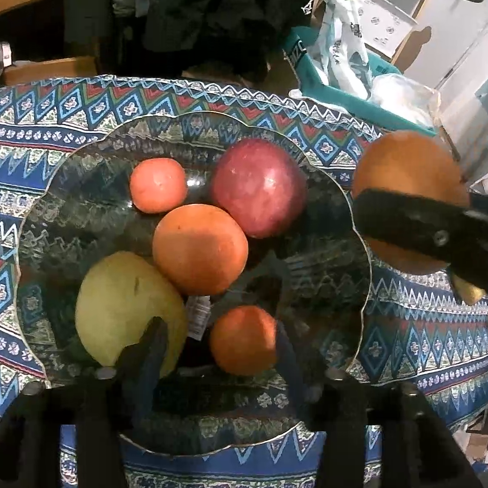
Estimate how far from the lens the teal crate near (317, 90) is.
35.6 centimeters

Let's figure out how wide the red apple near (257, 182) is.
6.4 centimeters

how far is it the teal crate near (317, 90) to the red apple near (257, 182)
34.1 centimeters

